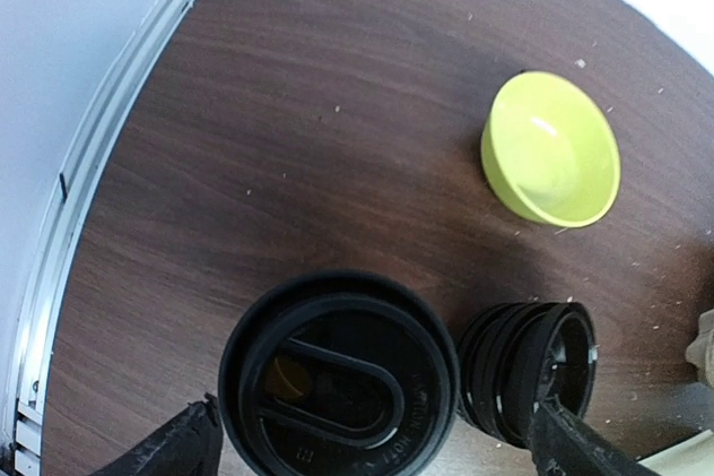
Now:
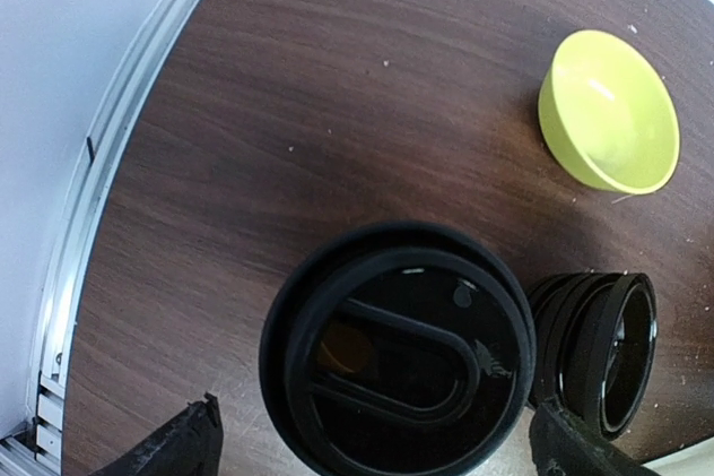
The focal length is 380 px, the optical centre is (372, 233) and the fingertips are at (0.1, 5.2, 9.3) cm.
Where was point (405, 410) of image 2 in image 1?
[341, 430]
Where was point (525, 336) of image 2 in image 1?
[445, 368]
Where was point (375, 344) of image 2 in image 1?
[313, 375]
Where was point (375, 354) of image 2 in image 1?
[313, 383]
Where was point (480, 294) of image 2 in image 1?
[403, 333]
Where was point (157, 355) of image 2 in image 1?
[130, 383]
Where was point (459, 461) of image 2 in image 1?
[392, 474]
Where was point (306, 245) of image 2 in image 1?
[263, 282]
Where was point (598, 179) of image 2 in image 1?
[535, 215]
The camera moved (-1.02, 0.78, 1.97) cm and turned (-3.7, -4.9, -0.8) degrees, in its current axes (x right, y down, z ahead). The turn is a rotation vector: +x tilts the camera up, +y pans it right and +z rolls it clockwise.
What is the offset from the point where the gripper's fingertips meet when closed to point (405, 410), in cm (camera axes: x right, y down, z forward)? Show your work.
Same point in image 1: (341, 430)
Lens distortion: too large to triangulate
Depth by eye ≈ 9.4 cm
Right of the camera ≈ 0.9 cm
Down from the camera ≈ 4.7 cm
Offset = (right, down, depth) − fingertips = (0.9, 4.7, 9.4) − (0.1, 5.2, 9.3) = (0.8, -0.5, 0.1) cm
Would the fingertips close on that exact spot? yes
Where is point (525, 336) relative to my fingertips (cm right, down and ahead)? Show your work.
Same point in image 1: (445, 368)
Lens distortion: too large to triangulate
Depth by eye ≈ 9.8 cm
Right of the camera ≈ 4.3 cm
Down from the camera ≈ 2.9 cm
Offset = (right, down, depth) − fingertips = (4.3, 2.9, 9.8) − (0.1, 5.2, 9.3) = (4.2, -2.3, 0.5) cm
Would the fingertips close on that exact spot? no
